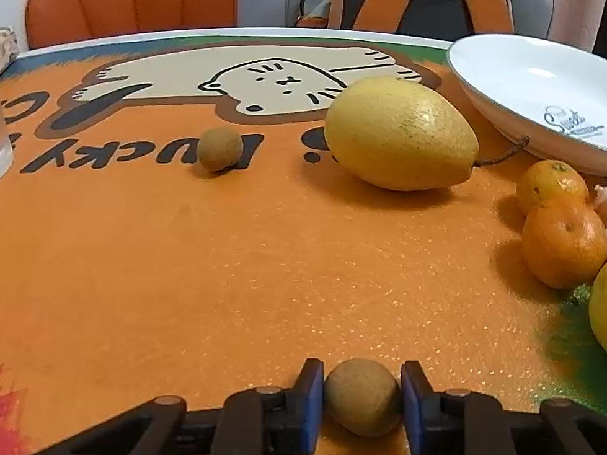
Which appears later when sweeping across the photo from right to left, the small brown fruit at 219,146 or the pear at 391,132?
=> the small brown fruit
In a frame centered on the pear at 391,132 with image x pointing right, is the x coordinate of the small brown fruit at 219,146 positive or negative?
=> negative
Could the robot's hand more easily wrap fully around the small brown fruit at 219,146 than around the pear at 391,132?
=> yes
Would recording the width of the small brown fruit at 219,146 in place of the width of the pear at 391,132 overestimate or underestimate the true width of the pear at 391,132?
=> underestimate
